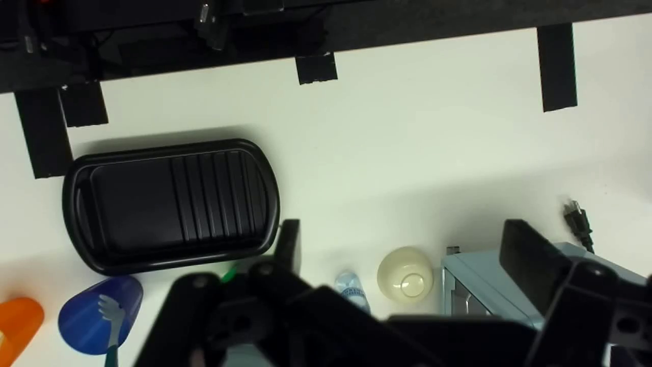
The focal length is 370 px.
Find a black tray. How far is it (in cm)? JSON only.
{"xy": [170, 204], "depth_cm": 48.6}
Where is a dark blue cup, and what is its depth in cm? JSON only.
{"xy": [84, 323], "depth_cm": 45.7}
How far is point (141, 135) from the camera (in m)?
0.47
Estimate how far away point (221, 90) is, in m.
0.47
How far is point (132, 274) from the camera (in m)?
0.50
